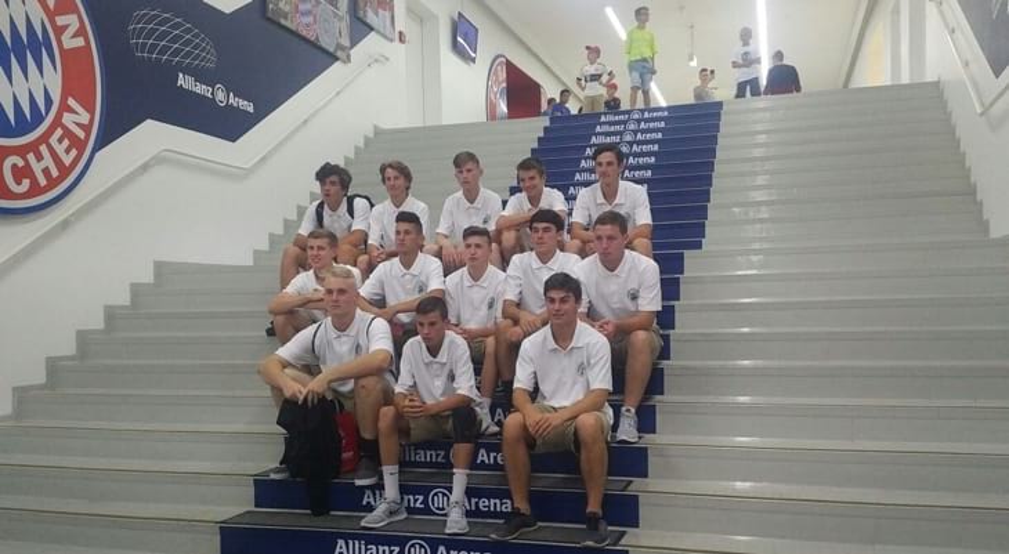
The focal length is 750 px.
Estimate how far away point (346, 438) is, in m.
3.113
